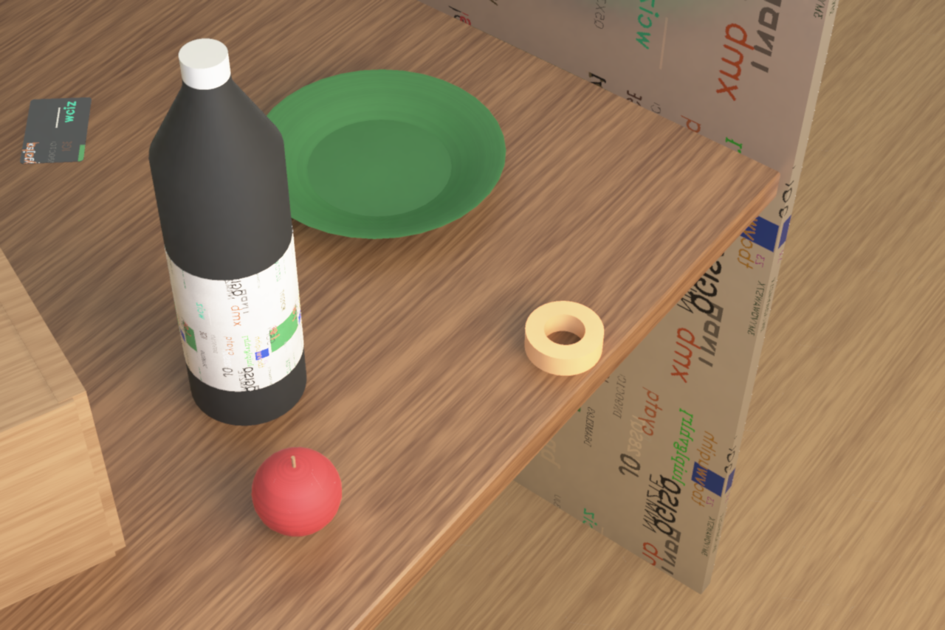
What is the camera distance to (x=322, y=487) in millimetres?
1082

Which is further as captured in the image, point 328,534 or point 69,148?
point 69,148

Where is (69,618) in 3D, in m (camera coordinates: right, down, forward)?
(-0.269, 0.203, 1.066)

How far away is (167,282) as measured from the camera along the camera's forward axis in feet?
4.196

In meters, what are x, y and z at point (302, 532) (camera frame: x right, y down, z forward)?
(-0.116, 0.149, 1.089)

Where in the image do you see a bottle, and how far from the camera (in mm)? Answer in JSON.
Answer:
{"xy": [229, 243], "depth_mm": 1042}

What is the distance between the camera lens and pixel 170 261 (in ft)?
3.549

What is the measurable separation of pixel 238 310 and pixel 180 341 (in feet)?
0.534

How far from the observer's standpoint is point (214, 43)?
0.988 metres

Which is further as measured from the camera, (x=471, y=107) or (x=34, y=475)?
(x=471, y=107)

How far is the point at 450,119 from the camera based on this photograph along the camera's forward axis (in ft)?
4.599

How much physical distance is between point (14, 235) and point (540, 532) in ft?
2.697

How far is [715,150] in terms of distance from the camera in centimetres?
139.5

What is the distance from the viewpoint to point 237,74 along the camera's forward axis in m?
1.459

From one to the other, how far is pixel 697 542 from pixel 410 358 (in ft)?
2.232

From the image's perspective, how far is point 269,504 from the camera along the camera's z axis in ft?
3.538

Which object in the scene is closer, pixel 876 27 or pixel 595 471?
pixel 595 471

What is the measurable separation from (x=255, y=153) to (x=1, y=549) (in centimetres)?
30.5
